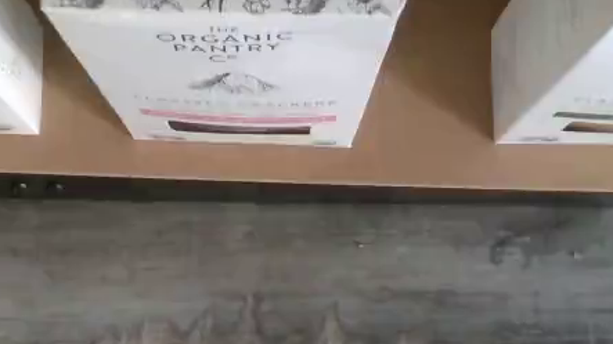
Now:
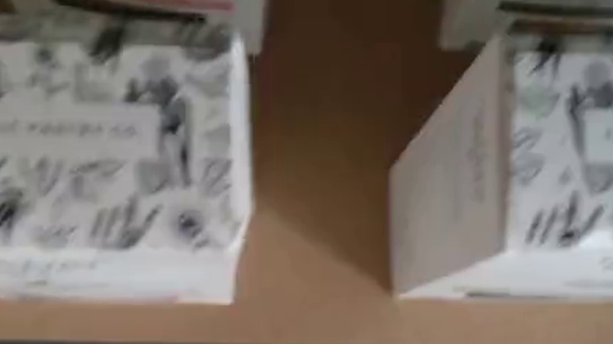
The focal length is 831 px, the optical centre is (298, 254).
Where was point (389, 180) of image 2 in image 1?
[492, 38]
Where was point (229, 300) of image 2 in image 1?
[350, 145]
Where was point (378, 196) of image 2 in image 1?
[481, 54]
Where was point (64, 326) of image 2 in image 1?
[207, 166]
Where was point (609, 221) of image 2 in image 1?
out of view
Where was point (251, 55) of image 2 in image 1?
out of view
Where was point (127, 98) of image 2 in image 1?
out of view
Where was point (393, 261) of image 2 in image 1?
[496, 108]
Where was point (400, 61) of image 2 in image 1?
out of view
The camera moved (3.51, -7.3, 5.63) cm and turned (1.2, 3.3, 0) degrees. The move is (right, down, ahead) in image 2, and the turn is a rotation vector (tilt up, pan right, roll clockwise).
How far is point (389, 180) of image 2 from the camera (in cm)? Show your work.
In image 1: (492, 38)
Lens distortion: small
Corrected for the turn = (492, 38) rotated by (-1.2, -3.3, 0) degrees = (441, 59)
Shift in y = 59 − 180 = -121 px
Pixels from centre = 59 − 254 = -195 px
Depth = (focal length × move down − pixels from centre × move ahead) ÷ shift = (831 × (-7.3) − (-195) × 5.63) ÷ (-121) = (-6066.3 − (-1097.85)) ÷ (-121) = -4968.45 ÷ (-121) = 41.1 cm
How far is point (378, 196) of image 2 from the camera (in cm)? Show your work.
In image 1: (481, 54)
Lens distortion: small
Corrected for the turn = (481, 54) rotated by (-1.2, -3.3, 0) degrees = (431, 74)
Shift in y = 74 − 196 = -122 px
Pixels from centre = 74 − 254 = -180 px
Depth = (focal length × move down − pixels from centre × move ahead) ÷ shift = (831 × (-7.3) − (-180) × 5.63) ÷ (-122) = (-6066.3 − (-1013.4)) ÷ (-122) = -5052.9 ÷ (-122) = 41.4 cm
